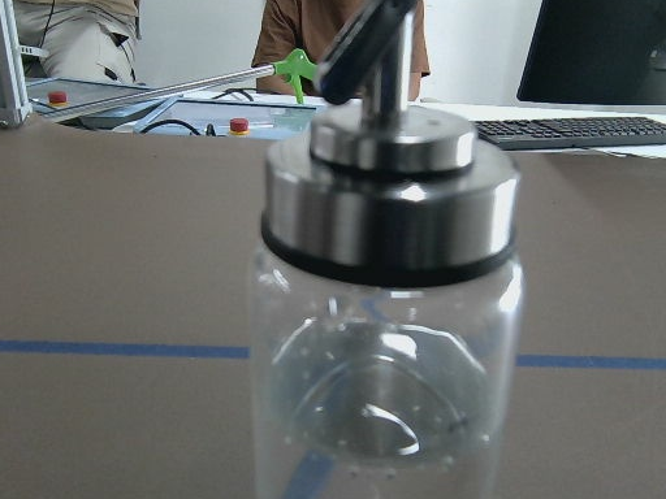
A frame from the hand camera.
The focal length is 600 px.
What's the spatial distance between the bottle @ (x=388, y=359) and the surface at (x=102, y=400)?
=> 22.5 centimetres
How far away does the bottle @ (x=388, y=359) sit from the point where this was shot?
=> 11.2 centimetres
Is it the surface at (x=580, y=241) or the surface at (x=385, y=454) that's farther from the camera?
=> the surface at (x=580, y=241)
What's the camera depth reading for the surface at (x=442, y=295)?
=> 11.3 centimetres
Depth order question: does the surface at (x=562, y=367) come after the surface at (x=14, y=51) going away from the camera?
=> no
Is the surface at (x=639, y=274) more than 78 centimetres from where the picture was taken?
=> no
Compute the norm of the vector from the surface at (x=580, y=241) to the surface at (x=442, y=295).
=> 41.5 centimetres
